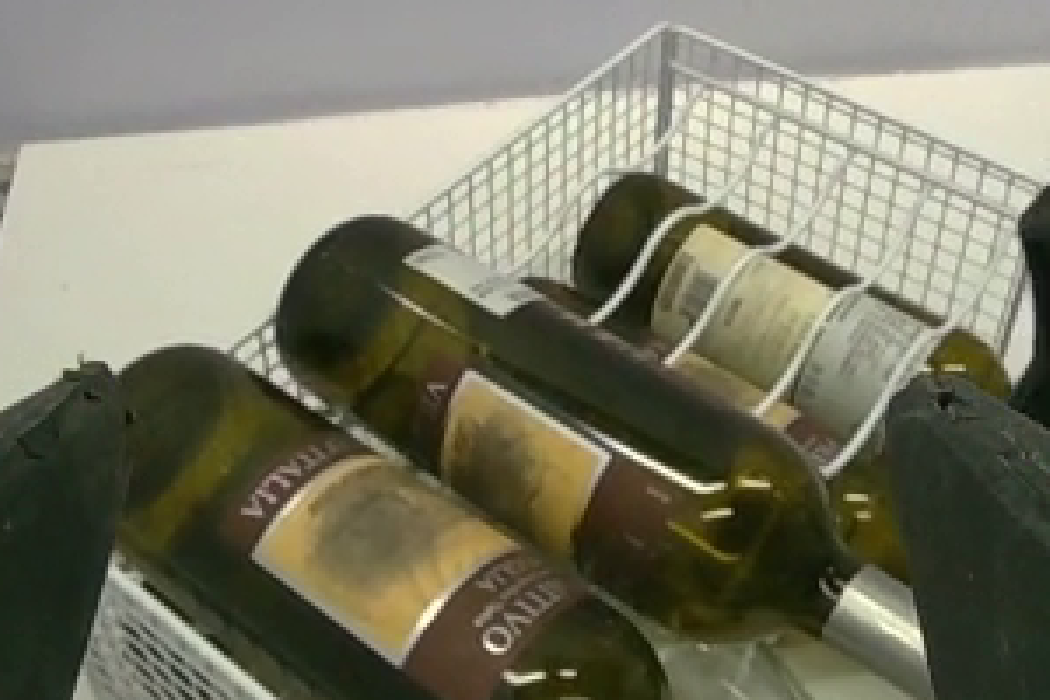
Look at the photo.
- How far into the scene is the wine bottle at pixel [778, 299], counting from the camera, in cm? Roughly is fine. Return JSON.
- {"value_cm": 62}
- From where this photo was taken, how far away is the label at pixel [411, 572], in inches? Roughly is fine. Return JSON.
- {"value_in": 15}
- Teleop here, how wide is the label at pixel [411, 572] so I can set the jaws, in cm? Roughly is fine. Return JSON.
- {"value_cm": 5}
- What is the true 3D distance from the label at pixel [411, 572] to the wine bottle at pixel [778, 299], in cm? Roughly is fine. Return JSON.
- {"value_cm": 28}
